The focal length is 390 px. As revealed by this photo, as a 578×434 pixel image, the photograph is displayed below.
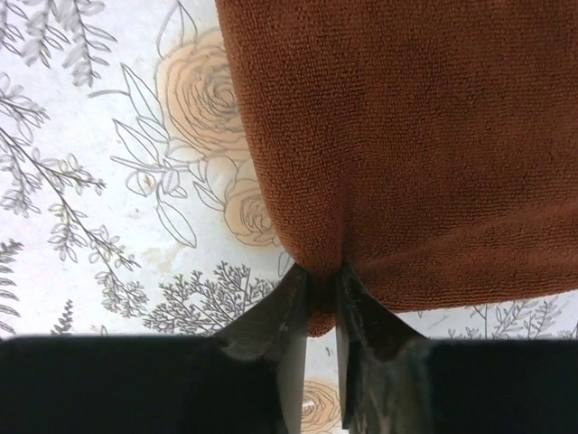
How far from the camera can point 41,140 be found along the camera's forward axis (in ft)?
0.431

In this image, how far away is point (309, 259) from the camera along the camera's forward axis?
0.446 feet

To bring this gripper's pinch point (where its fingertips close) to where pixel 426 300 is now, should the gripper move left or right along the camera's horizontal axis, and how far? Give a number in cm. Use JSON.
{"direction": "right", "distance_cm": 4.3}

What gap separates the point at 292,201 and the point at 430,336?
9.5 centimetres

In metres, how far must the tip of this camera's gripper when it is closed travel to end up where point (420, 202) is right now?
0.044

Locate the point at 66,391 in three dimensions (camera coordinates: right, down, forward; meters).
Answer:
(-0.018, 0.014, 0.033)

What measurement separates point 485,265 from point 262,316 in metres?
0.099

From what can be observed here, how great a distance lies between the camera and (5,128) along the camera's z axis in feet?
0.425

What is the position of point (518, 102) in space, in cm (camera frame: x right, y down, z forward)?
(7.4, -3.7, 12.0)

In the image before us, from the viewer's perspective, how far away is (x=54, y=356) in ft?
0.114

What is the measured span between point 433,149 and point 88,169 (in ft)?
0.376

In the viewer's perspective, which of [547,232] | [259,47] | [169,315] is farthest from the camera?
[169,315]

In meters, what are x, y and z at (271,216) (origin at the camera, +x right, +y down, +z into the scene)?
(-0.006, 0.000, 0.135)

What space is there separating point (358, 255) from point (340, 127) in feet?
0.155

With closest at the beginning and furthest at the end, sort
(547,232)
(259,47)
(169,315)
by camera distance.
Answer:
(259,47) → (547,232) → (169,315)

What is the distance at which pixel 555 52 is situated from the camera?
0.114 meters

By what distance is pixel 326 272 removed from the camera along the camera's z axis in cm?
13.8

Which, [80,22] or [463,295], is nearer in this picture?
[80,22]

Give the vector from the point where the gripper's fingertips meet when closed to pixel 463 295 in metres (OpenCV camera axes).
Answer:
(0.058, 0.012, 0.002)

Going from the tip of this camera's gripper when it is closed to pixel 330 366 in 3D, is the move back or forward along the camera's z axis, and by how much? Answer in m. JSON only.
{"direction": "forward", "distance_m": 0.028}

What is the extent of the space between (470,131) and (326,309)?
0.263ft

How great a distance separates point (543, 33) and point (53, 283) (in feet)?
0.621

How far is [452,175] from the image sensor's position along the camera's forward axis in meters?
0.129

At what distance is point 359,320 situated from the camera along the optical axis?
0.087 meters

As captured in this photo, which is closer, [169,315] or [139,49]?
[139,49]

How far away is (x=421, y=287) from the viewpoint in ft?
0.491
